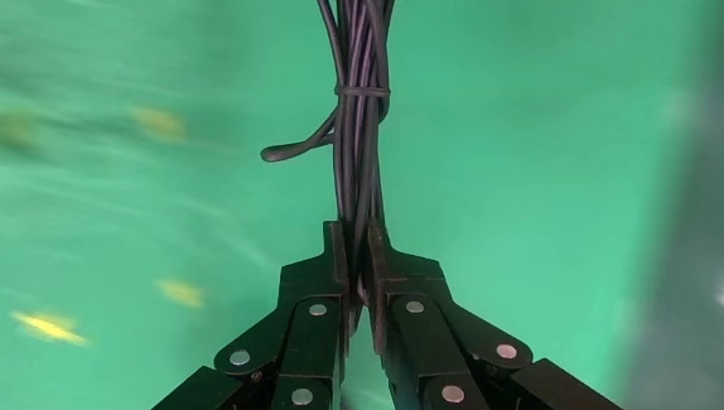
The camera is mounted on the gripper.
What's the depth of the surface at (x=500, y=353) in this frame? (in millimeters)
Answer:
103 mm
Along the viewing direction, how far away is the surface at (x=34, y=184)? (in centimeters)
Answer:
22.4 cm
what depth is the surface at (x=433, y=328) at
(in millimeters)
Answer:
107 mm
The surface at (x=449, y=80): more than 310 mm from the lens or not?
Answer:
no
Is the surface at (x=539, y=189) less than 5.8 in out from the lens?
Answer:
no
